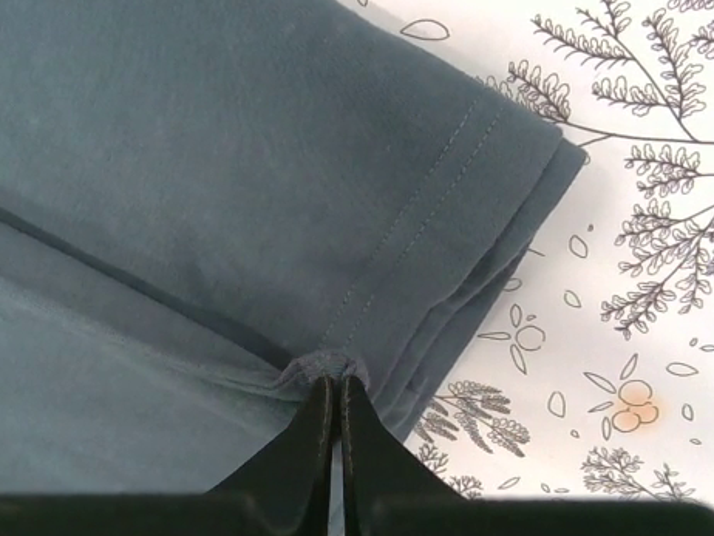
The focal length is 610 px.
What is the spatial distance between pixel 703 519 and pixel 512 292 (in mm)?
142

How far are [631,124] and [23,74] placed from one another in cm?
15.6

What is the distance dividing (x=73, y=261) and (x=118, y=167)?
0.03 m

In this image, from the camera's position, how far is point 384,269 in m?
0.17

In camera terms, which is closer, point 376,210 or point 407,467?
point 407,467

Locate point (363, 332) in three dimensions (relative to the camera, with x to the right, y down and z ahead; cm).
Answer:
(0.2, 1.8, 16.9)

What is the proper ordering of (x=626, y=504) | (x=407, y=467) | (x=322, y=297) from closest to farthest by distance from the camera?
(x=626, y=504) < (x=407, y=467) < (x=322, y=297)

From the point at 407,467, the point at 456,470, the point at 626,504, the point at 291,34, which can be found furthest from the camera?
the point at 456,470

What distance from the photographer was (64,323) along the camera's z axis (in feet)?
0.55

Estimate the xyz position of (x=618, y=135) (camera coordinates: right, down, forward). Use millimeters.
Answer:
(66, -33, 157)

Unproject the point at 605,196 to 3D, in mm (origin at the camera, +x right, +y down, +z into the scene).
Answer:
(65, -19, 162)

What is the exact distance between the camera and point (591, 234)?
0.17 m

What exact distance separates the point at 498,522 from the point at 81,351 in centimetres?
16.8

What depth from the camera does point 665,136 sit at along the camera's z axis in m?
0.16

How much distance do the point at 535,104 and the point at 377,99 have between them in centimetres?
4.0

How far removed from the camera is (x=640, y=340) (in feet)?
0.57

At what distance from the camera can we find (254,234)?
16.8cm

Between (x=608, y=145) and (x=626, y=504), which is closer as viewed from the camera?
(x=626, y=504)

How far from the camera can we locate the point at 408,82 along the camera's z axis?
15.1 centimetres

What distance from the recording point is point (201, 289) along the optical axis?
174mm

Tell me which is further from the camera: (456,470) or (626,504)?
(456,470)

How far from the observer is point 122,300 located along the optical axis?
17.2 cm

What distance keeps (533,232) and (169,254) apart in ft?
0.33
